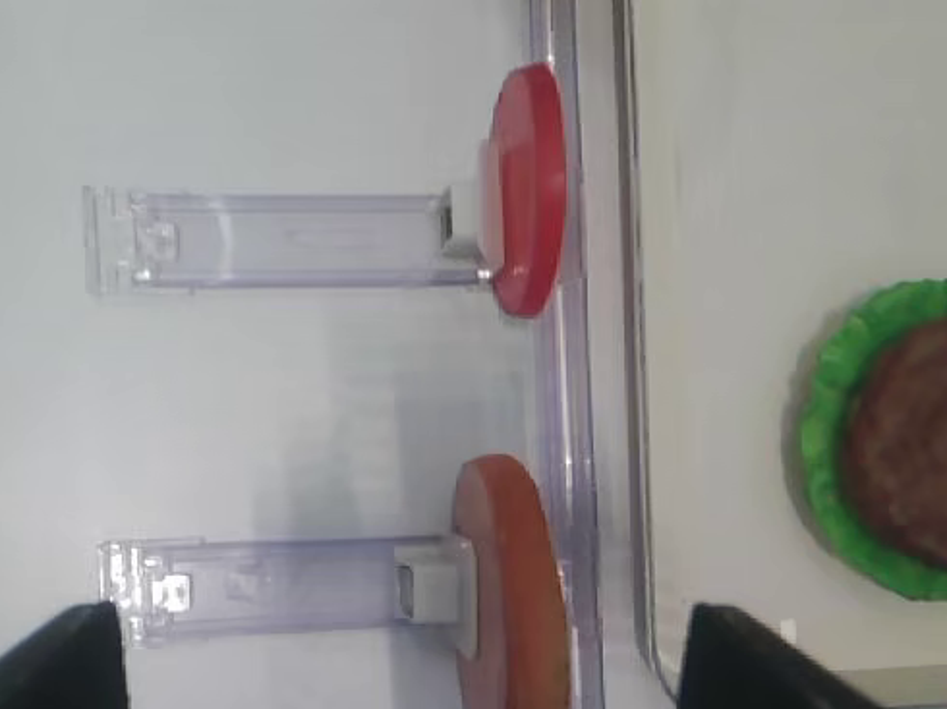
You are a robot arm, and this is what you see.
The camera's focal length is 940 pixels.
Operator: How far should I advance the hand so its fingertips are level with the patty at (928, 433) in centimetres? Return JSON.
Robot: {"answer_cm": 21.2}
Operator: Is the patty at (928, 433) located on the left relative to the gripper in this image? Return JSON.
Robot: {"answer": false}
